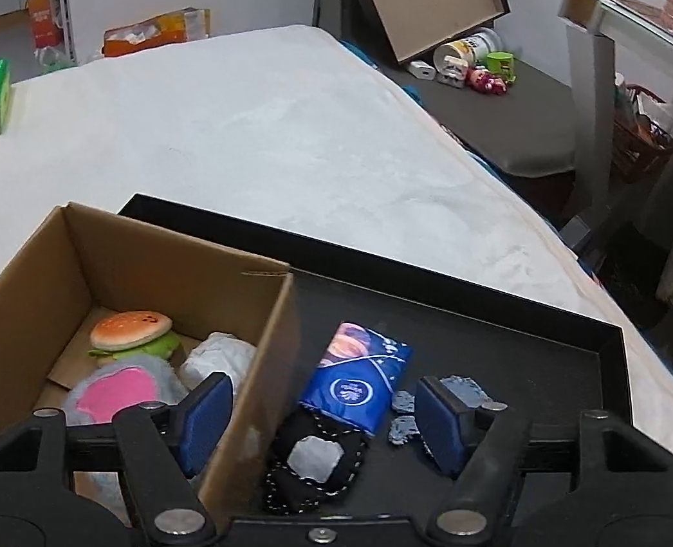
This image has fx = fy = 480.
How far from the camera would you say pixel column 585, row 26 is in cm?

About 33.9 cm

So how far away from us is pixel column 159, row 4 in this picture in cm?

About 124.3 cm

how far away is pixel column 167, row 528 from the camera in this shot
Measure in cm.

About 5.8 cm

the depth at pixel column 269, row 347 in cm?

About 20.3 cm

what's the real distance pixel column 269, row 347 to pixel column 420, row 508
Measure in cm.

About 13.0 cm

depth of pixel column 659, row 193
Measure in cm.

About 68.7 cm

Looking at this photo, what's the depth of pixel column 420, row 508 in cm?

About 24.1 cm

